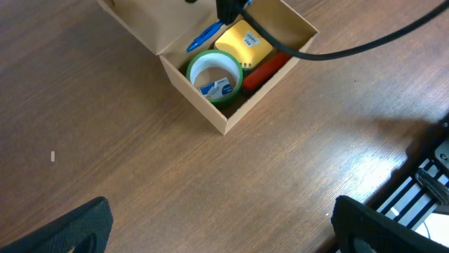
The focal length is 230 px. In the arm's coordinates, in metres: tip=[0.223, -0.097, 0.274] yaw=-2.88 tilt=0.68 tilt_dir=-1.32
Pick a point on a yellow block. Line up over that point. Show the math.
Yellow block: pixel (241, 41)
Going straight down, the gripper lands at: (221, 186)
Gap right in the image ≈ 0.031 m
Gap up in the image ≈ 0.252 m
Image right, in the arm's axes = (cos(yaw), sin(yaw)) = (cos(-2.88), sin(-2.88)) = (-0.966, -0.259)
Image up, in the arm's axes = (-sin(yaw), cos(yaw)) = (0.259, -0.966)
Move = gap right × image right + gap up × image up = 0.031 × (-0.966, -0.259) + 0.252 × (0.259, -0.966) = (0.035, -0.251) m
Goal = tip + move = (0.223, -0.097) + (0.035, -0.251) = (0.258, -0.348) m
Distance to move = √(0.035² + (-0.251)²) = 0.253 m
Lined up before the move (within 0.02 m)? 0.253 ≥ 0.02, so no
